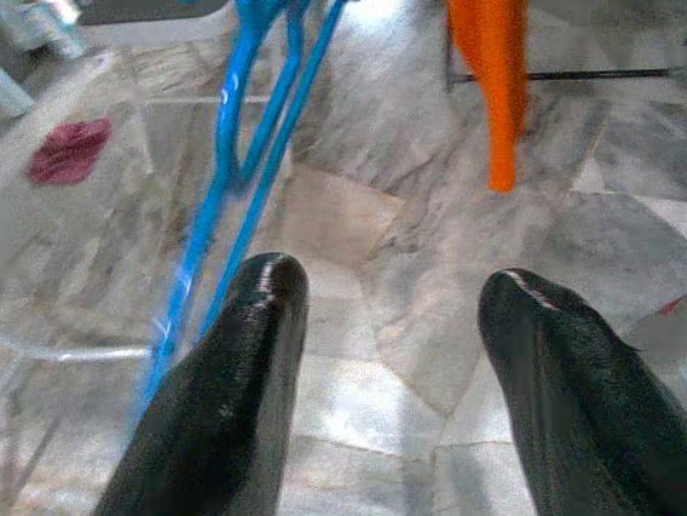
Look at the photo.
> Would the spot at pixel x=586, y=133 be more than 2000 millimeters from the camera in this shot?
No.
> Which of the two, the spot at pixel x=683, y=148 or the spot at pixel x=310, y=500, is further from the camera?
The spot at pixel x=683, y=148.
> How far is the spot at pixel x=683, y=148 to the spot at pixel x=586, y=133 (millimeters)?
192 millimeters.
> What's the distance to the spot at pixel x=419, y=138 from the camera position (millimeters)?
1177 millimeters.
